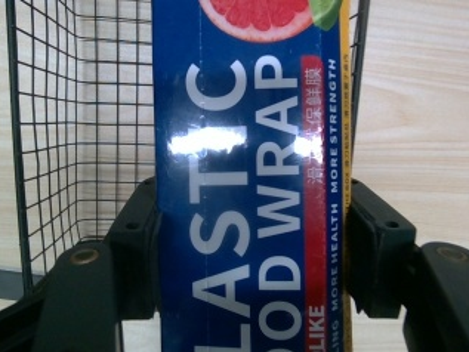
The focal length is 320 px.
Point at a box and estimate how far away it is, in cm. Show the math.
Location: (250, 56)
Edge pixels: (157, 177), (348, 177)
Size in the image = 348 - 157 = 191 px
Actual size ≈ 4.7 cm
Distance from the camera = focal length * actual size / size in the image = 320 * 4.7 / 191 = 7.9 cm
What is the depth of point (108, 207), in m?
0.22
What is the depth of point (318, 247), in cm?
7.9
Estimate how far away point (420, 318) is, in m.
0.07
